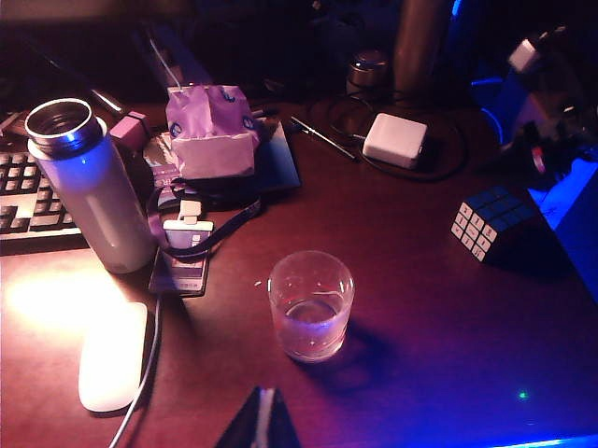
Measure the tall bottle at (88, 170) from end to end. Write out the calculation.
Real size ≈ 20.3 cm
Edge pixels: (45, 103), (147, 262)
Size in the image = √((147 - 45)² + (262 - 103)²) = 189 px
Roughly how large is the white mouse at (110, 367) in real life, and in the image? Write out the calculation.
Real size ≈ 10.3 cm
Edge pixels: (107, 410), (116, 309)
Size in the image = √((116 - 107)² + (410 - 309)²) = 101 px
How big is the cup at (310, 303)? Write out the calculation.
Real size ≈ 11.5 cm
Edge pixels: (310, 250), (310, 362)
Size in the image = 362 - 250 = 112 px
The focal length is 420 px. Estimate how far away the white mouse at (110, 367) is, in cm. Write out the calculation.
Distance = focal length · real size / size in the image = 420 · 10.3 / 101 = 42.8 cm
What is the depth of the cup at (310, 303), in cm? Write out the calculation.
Distance = focal length · real size / size in the image = 420 · 11.5 / 112 = 43.1 cm
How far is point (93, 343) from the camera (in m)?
0.43
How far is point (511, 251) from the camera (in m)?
0.53
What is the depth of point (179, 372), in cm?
42.6
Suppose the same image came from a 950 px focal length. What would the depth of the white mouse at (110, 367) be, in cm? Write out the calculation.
Distance = focal length · real size / size in the image = 950 · 10.3 / 101 = 96.9 cm
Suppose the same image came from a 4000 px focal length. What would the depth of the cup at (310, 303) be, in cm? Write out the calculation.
Distance = focal length · real size / size in the image = 4000 · 11.5 / 112 = 410.7 cm
